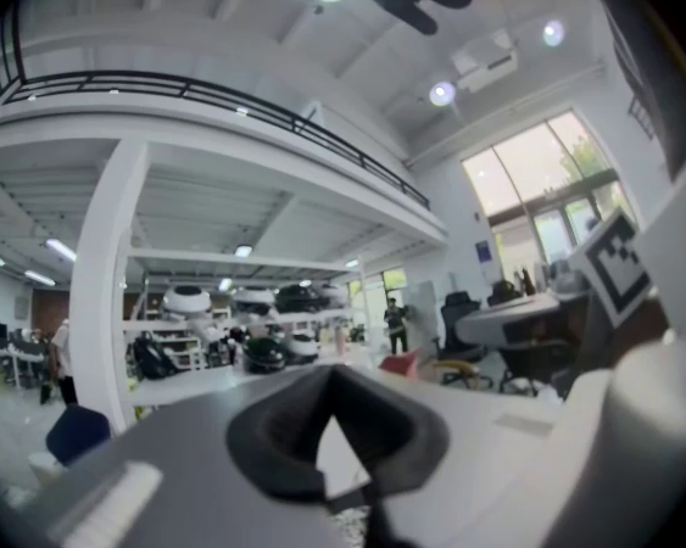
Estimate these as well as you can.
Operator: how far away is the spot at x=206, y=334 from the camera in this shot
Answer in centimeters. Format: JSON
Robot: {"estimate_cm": 85.9}
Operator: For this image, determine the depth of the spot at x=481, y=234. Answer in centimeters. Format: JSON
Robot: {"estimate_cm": 335.9}
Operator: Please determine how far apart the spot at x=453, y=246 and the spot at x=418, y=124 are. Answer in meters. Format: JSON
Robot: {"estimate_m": 2.857}
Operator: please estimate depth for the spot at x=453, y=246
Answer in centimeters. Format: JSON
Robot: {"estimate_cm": 373.9}
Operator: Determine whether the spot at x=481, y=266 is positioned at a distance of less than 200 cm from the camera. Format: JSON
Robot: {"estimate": false}
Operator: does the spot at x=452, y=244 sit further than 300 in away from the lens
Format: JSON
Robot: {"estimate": false}
